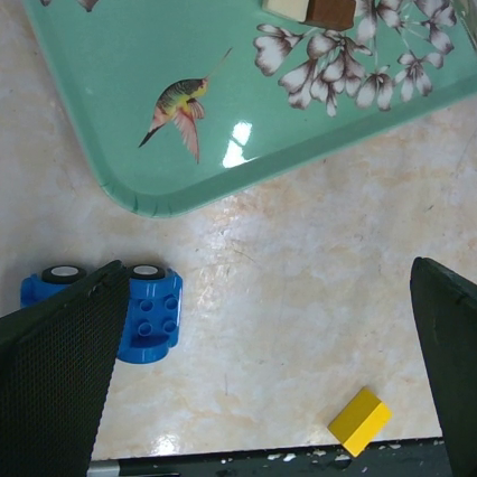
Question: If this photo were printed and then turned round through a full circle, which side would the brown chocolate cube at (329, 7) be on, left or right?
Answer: right

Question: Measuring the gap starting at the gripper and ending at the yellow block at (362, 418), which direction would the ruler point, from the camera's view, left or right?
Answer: right

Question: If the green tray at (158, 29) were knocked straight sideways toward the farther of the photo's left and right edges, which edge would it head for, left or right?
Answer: right

